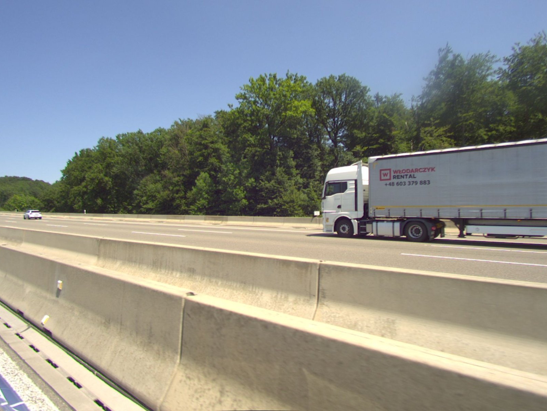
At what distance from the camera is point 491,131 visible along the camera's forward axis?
2812 inches

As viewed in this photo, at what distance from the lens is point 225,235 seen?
20442 mm

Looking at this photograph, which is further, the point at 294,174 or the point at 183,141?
the point at 183,141

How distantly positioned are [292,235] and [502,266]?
490 inches

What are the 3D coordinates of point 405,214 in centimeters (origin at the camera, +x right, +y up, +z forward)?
(616, -40, 1624)

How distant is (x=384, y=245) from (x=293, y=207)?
40.2 metres

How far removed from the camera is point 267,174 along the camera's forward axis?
187 feet

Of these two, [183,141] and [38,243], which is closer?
[38,243]

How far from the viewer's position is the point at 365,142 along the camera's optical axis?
77.2m

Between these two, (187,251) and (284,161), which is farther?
(284,161)

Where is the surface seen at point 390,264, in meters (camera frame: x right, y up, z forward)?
(3.12, -1.53, 9.22)

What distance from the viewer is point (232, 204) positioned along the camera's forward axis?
195ft

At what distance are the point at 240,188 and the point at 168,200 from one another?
20.8 m

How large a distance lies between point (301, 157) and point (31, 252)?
63090 mm

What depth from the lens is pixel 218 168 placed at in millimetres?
71454

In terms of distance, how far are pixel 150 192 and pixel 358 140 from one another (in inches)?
1889

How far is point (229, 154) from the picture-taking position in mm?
74916

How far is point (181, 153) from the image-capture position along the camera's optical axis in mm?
70263

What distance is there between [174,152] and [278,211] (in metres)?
26.2

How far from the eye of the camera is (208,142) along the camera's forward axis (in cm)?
6809

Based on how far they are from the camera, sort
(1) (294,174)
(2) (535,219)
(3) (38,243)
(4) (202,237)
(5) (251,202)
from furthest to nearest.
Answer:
(5) (251,202)
(1) (294,174)
(4) (202,237)
(2) (535,219)
(3) (38,243)

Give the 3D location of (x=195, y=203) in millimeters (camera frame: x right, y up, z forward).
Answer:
(-15002, 305, 64949)

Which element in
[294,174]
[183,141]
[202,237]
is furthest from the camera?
[183,141]
